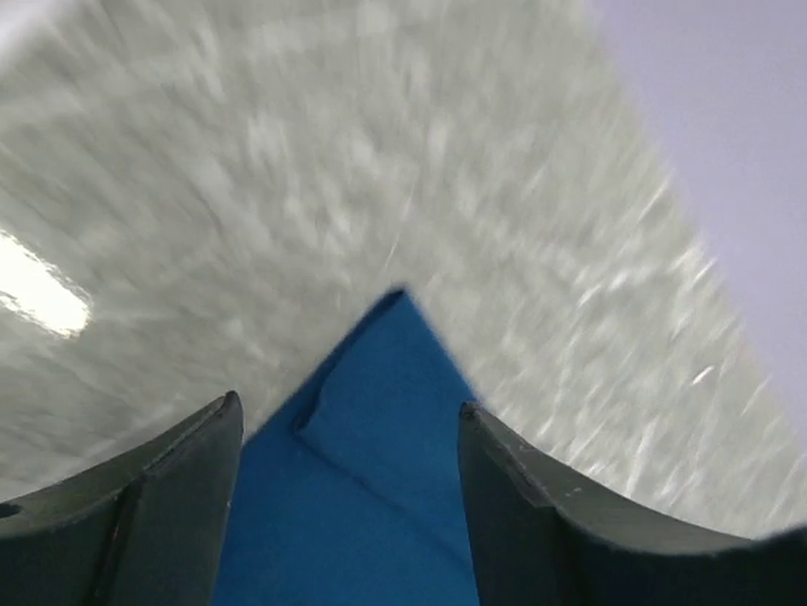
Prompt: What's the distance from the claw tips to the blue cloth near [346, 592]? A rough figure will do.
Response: I estimate 18 centimeters.

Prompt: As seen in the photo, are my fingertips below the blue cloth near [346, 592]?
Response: No.

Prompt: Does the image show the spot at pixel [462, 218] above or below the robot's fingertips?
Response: The spot at pixel [462, 218] appears above the robot's fingertips in the image.

